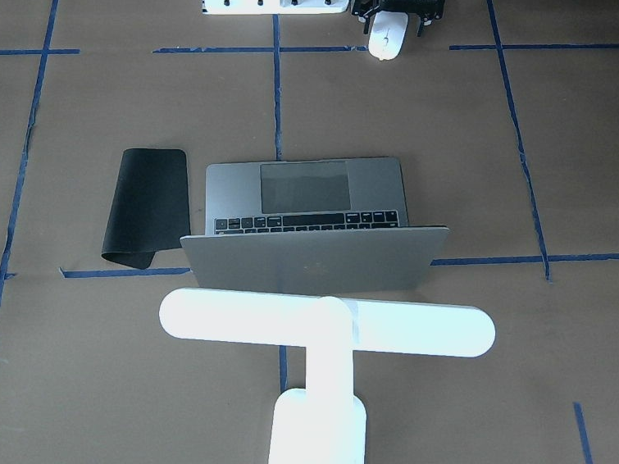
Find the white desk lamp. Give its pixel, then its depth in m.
(318, 434), 0.422 m
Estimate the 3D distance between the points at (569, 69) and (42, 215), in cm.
91.5
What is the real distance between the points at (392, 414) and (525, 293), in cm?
26.8
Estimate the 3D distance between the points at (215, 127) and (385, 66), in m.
0.320
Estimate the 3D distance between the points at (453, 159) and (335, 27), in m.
0.325
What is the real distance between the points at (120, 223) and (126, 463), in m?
0.327
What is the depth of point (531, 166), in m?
0.924
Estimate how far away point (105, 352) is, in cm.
77.8
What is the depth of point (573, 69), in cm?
101.2
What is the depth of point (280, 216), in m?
0.853
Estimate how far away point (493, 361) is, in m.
0.789
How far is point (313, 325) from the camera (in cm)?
46.4
